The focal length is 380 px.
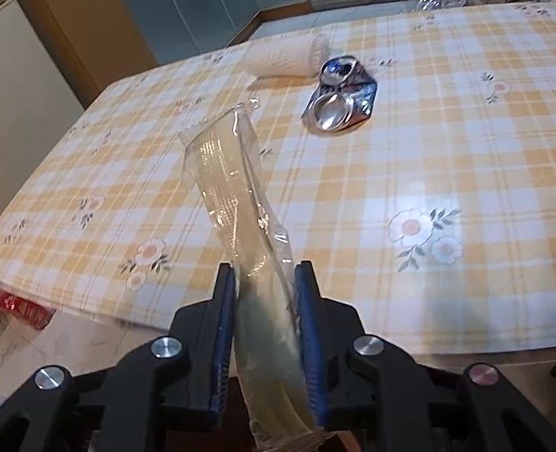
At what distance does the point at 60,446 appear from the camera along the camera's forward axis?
52mm

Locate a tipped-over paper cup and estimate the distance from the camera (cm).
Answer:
[289,55], 51.2 cm

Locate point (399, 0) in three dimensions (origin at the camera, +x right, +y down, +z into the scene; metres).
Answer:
(0.700, -1.239, 1.778)

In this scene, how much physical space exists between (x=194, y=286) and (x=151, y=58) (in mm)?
1238

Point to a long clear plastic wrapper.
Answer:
[230, 182]

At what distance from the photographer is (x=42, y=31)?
0.92 metres

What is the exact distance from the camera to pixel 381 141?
38.3 centimetres

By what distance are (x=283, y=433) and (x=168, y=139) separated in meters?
0.51

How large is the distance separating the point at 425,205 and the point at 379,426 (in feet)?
0.92

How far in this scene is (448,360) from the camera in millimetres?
231

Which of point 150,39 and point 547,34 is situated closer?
point 547,34

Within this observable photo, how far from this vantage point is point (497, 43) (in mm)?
428

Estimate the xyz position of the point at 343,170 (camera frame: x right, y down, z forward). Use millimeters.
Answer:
(66, -55, 376)

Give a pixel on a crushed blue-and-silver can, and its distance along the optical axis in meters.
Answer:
(341, 96), 0.418 meters

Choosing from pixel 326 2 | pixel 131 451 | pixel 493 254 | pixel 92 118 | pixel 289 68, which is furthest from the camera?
pixel 326 2

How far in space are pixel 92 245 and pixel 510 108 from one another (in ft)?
1.70

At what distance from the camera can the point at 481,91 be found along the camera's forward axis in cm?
37.9

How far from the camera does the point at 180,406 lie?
0.224 ft

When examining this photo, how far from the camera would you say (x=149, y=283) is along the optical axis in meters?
0.37

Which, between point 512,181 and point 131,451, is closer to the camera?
point 131,451
